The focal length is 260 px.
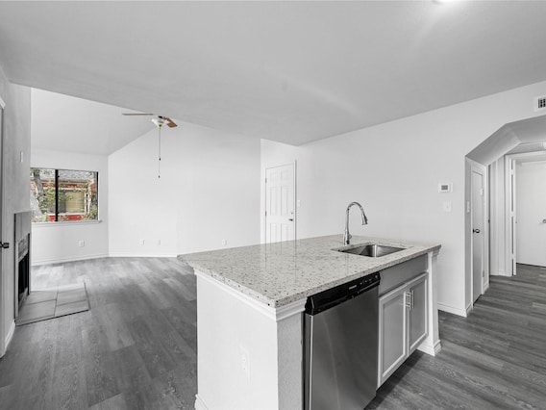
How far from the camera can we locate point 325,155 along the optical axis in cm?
428

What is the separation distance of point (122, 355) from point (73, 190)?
5.08 meters

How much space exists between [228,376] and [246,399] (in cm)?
18

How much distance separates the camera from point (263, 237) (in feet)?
18.9

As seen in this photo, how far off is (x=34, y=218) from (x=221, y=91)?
537 cm

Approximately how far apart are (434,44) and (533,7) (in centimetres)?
49

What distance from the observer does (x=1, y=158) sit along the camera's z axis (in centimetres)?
215

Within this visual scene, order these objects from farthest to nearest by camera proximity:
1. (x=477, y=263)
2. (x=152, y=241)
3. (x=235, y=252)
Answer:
(x=152, y=241)
(x=477, y=263)
(x=235, y=252)

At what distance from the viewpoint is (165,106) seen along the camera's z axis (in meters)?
2.94

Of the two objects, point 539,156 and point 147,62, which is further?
point 539,156

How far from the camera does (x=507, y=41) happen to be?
1.71 metres

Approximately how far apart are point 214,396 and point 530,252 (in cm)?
636

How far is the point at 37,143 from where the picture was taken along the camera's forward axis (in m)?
5.27

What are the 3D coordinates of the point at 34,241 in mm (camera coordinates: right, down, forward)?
(-4821, 731, 5422)

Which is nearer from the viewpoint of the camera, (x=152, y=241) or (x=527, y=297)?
(x=527, y=297)

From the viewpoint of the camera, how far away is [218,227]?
6.12 m

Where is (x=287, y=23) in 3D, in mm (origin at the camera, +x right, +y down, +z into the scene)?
(96, -1121, 1588)

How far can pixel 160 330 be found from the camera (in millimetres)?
2626

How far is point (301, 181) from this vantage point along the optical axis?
4.72 m

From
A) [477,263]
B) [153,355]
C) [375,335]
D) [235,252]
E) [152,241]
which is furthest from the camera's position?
[152,241]

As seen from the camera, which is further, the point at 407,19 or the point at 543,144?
the point at 543,144

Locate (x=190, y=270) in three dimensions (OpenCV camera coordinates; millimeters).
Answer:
(-1473, 1192, 4717)

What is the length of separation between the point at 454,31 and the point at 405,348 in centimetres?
217
